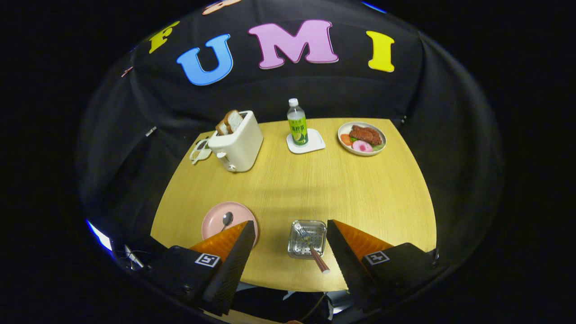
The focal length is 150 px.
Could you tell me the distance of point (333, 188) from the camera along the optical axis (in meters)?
0.42

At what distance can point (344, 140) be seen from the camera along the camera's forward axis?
0.53m

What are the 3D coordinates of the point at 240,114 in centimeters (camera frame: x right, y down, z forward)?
(-20.0, -24.3, 52.6)

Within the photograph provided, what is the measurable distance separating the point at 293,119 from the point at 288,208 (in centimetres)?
31.7

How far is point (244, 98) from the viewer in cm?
65.7

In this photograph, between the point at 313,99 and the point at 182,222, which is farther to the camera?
the point at 313,99

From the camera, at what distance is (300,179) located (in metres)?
0.47

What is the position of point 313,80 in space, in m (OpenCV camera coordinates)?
(0.102, -0.470, 0.570)

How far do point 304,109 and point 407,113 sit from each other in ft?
2.21

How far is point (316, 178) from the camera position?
0.46 metres

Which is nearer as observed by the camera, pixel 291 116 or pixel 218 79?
pixel 291 116

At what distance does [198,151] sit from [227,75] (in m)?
0.47

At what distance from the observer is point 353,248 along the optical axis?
8.7 centimetres

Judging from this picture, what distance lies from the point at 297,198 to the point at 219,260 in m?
0.37

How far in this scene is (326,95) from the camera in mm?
638

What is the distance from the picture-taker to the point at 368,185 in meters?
0.40

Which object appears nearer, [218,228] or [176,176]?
[218,228]
